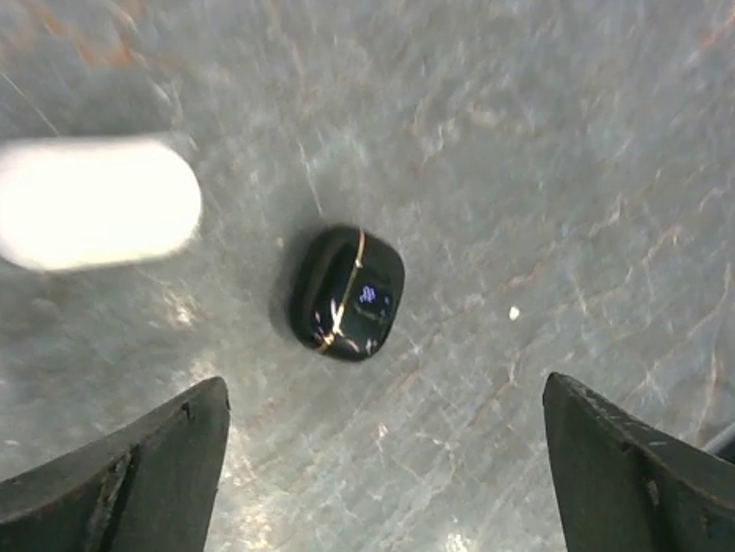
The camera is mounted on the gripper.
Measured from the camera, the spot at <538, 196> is 33.4 cm away.
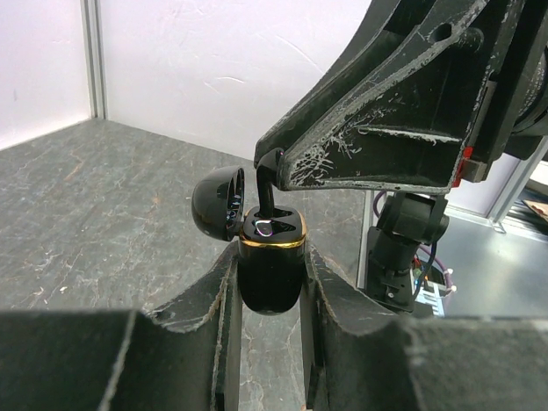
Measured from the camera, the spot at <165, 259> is 49.0 cm away.
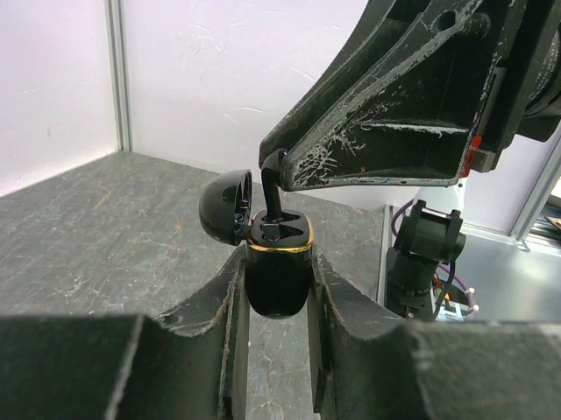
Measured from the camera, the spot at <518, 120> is 14.4 cm away.
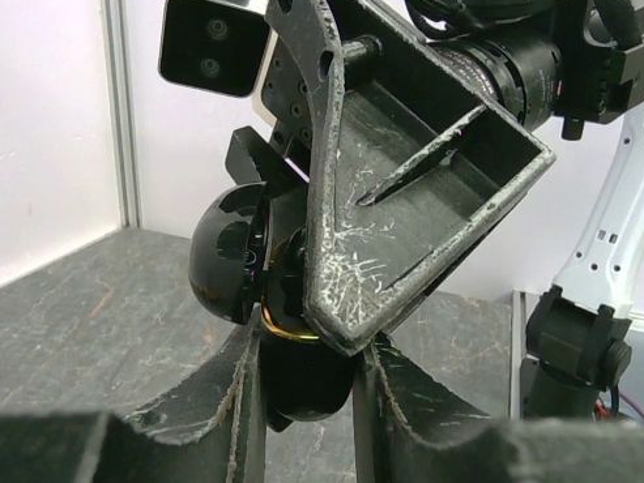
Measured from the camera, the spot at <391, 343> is 11.9 cm away.
